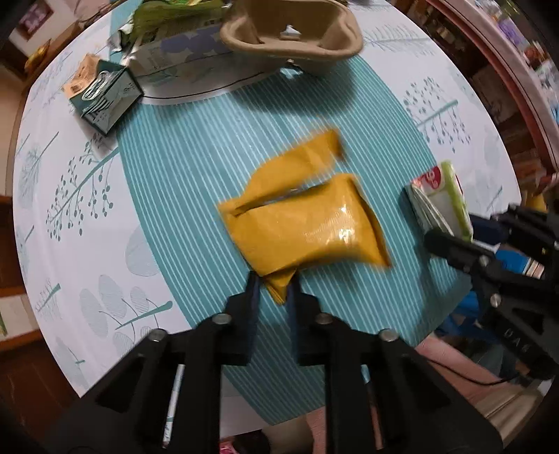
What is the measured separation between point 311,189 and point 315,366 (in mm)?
123

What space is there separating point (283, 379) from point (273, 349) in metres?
0.030

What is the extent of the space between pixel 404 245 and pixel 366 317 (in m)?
0.059

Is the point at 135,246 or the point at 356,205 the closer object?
the point at 356,205

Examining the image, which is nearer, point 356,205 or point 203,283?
point 356,205

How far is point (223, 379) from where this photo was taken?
12.4 centimetres

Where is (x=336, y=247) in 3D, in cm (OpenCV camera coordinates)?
(3.0, 1.3, 10.0)

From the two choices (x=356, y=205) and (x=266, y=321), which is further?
(x=266, y=321)

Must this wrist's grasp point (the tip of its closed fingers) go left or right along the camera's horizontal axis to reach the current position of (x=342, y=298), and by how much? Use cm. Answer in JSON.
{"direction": "right", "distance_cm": 4.6}

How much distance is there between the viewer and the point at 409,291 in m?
0.133

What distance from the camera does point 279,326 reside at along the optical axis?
5.06 inches

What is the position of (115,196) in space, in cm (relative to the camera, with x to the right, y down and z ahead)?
(-12.2, -1.9, 13.3)

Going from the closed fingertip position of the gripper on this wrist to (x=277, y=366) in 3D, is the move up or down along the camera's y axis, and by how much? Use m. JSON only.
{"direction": "down", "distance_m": 0.068}

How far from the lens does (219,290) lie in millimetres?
130

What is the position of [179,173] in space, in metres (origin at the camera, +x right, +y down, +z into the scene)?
(-0.065, -0.032, 0.135)

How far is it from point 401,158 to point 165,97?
19.5 centimetres

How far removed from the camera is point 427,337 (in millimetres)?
129

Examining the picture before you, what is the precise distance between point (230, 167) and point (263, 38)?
12.9cm

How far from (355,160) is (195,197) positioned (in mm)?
112

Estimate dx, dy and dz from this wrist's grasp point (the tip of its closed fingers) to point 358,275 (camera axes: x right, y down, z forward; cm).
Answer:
(5.7, 0.2, 0.2)

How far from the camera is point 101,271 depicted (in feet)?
0.419

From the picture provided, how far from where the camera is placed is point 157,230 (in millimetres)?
132

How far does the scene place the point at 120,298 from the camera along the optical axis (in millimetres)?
127

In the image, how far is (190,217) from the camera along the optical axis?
133 mm

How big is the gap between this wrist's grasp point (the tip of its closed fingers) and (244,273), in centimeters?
1.8
